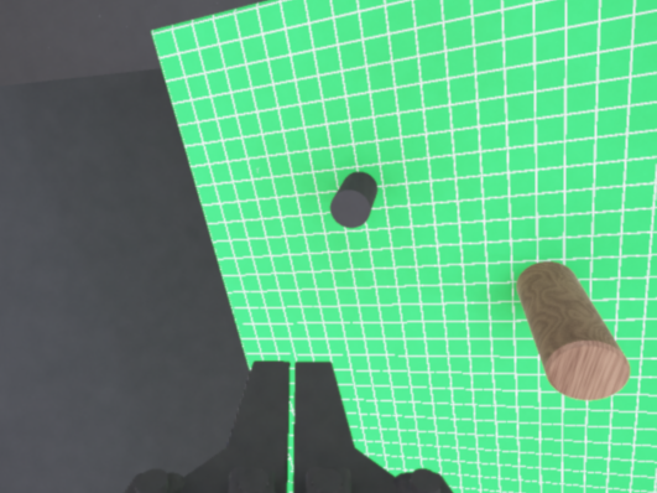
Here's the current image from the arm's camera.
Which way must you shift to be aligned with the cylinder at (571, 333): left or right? right
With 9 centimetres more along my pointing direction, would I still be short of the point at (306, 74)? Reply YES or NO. YES
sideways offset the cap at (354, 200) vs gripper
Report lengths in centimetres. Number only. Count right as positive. 2.8
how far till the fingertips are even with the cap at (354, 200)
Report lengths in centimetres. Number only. 10.1
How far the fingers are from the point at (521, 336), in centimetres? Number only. 18.0
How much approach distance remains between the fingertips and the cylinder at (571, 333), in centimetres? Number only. 5.6
